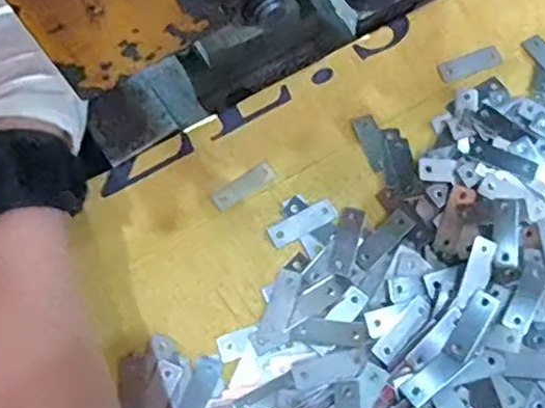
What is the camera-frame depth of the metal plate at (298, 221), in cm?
33.0
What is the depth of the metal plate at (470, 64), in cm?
36.5
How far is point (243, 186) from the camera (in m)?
0.338
